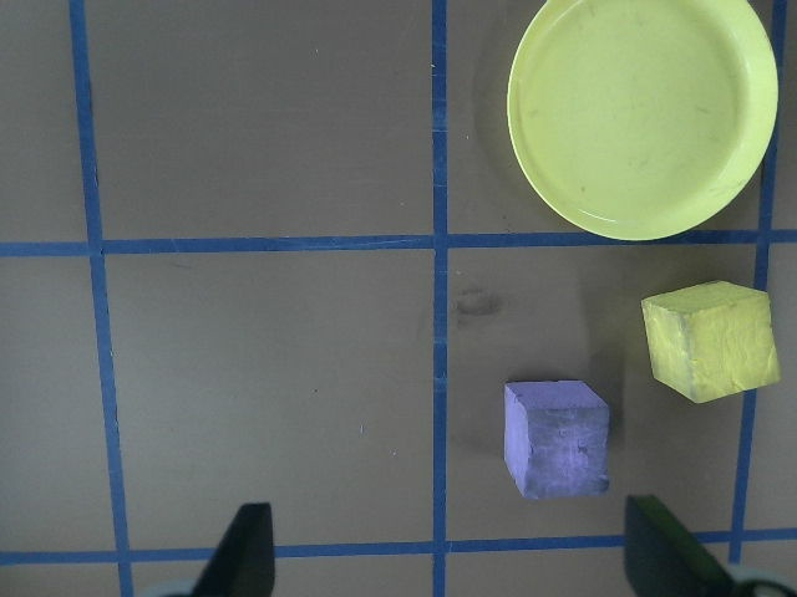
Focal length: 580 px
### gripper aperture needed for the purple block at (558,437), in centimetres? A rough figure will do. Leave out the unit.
8

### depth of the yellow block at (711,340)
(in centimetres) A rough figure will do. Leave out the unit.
37

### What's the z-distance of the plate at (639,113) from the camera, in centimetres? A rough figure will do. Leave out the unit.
40

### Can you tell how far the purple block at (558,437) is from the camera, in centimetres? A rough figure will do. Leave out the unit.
38

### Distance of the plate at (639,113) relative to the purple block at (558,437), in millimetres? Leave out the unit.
230

